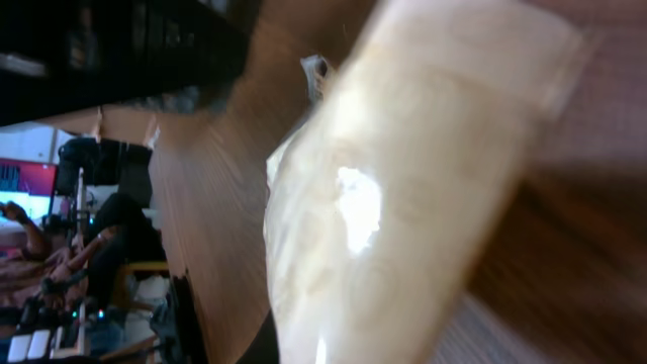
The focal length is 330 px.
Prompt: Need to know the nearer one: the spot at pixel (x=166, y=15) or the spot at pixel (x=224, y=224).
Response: The spot at pixel (x=166, y=15).

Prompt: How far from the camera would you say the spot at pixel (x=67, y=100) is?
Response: Approx. 97 millimetres.

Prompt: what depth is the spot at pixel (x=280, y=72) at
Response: Approx. 333 millimetres.

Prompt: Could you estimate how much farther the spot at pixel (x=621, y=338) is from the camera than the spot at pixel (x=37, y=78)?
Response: Approx. 25 millimetres.

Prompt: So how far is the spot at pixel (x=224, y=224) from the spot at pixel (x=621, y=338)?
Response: Approx. 347 millimetres.

